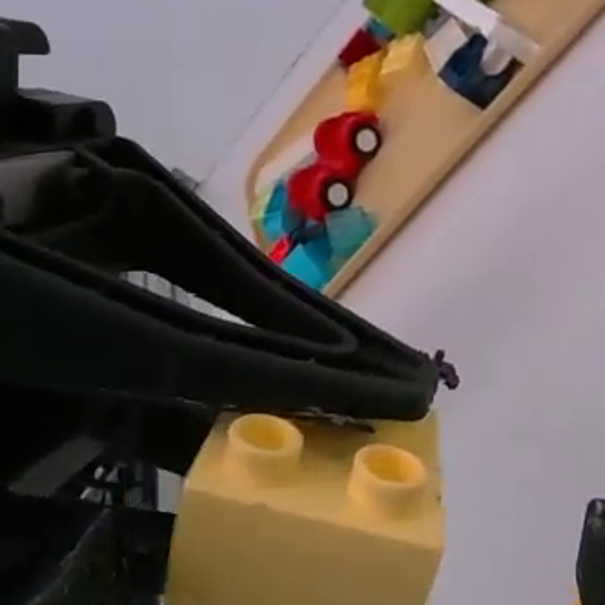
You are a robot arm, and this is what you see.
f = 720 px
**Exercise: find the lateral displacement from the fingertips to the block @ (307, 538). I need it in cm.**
0.6 centimetres to the left.

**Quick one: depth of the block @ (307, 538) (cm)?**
Roughly 8.5 centimetres.

